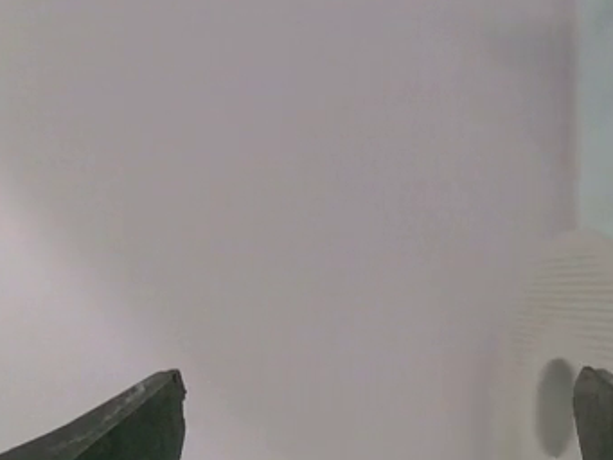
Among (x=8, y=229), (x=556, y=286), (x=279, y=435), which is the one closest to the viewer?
(x=556, y=286)

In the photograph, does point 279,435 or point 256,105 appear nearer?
point 279,435

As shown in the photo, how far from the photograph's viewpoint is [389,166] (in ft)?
1.790

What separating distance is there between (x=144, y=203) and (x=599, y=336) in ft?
1.072

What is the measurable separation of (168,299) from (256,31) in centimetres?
22.5

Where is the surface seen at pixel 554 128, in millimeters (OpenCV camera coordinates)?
(205, -84, 569)

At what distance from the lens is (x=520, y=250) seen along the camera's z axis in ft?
1.739

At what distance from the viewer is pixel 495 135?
562 millimetres

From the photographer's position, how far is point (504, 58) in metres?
0.588

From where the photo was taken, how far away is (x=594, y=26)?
566 millimetres

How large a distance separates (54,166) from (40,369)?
0.144m

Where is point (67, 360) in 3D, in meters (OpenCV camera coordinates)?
(-0.157, 0.087, 0.480)

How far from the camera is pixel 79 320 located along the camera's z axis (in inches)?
19.26

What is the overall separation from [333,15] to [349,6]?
0.017 metres

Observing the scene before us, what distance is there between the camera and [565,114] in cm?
57.4

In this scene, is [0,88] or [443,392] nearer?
[443,392]

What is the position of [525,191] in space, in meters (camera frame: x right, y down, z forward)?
(0.174, -0.031, 0.547)

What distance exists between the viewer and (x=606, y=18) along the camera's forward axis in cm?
54.4

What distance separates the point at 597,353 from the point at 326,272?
0.727ft

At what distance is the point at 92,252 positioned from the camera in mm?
506

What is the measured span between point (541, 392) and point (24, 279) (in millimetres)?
348

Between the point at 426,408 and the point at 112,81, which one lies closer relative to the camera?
the point at 426,408

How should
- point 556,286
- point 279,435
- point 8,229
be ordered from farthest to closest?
point 8,229 → point 279,435 → point 556,286
